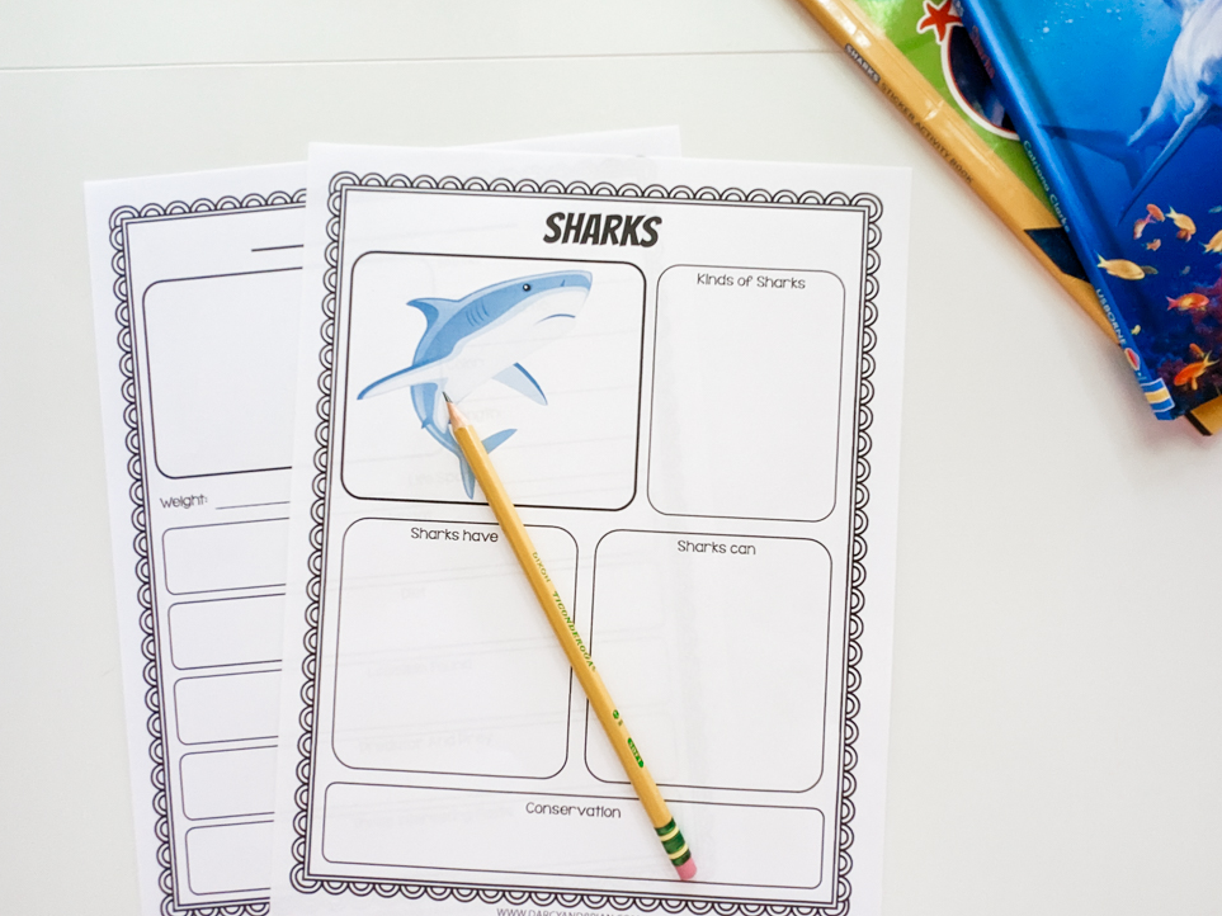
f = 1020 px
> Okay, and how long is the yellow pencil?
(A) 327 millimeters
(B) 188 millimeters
(B)
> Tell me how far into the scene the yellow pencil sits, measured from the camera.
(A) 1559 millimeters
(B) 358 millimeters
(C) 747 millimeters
(B)
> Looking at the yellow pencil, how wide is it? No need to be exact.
7 millimeters
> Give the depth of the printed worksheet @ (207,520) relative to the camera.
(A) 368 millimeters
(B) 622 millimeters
(A)
